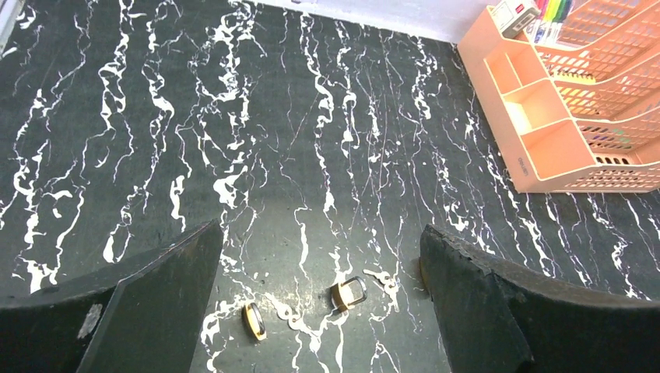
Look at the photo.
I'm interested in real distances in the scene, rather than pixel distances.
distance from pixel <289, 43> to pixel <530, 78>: 41 cm
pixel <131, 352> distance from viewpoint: 8 cm
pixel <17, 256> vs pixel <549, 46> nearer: pixel <17, 256>
